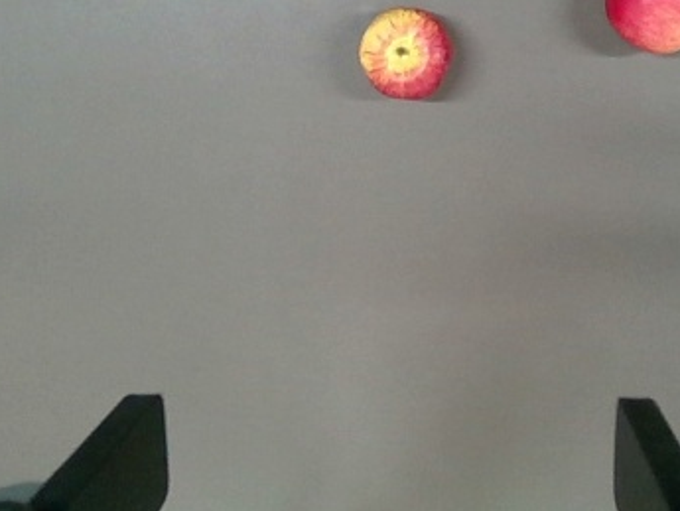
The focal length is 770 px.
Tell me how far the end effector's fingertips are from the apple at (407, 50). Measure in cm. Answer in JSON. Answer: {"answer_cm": 43.1}
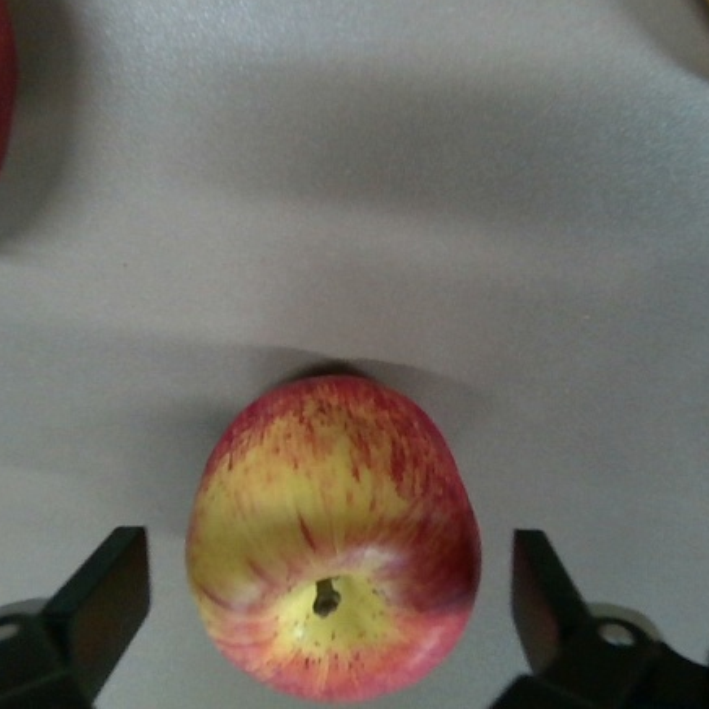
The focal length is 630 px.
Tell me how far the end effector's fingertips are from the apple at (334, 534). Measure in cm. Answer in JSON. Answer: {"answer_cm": 3.9}
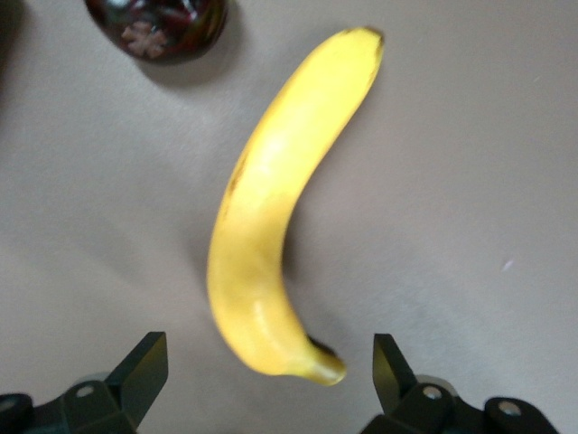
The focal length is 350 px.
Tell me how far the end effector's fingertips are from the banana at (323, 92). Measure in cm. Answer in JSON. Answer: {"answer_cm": 12.3}
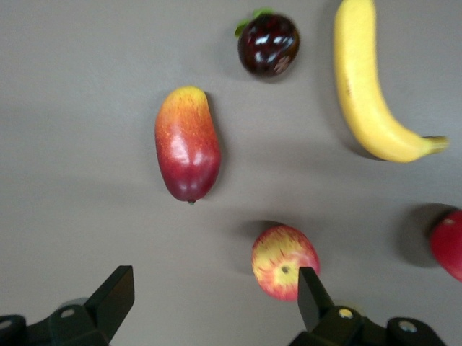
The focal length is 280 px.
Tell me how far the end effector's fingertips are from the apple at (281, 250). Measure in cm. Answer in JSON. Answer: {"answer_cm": 13.1}
